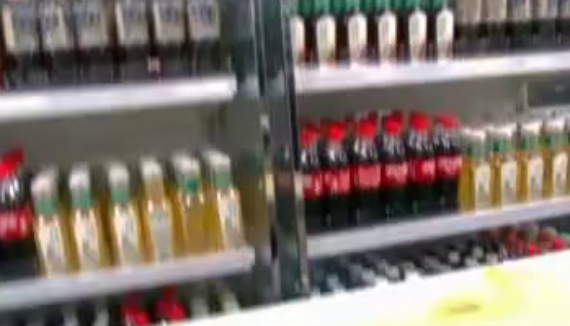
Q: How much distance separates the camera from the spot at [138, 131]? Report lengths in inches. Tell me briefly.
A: Roughly 43.0 in.
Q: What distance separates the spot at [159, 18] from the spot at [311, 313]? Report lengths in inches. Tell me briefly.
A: It comes to 26.9 in.
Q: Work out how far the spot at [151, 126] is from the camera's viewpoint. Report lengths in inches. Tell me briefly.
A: 43.3 in.
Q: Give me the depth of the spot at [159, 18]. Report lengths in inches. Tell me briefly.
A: The camera is 38.8 in from the spot at [159, 18].
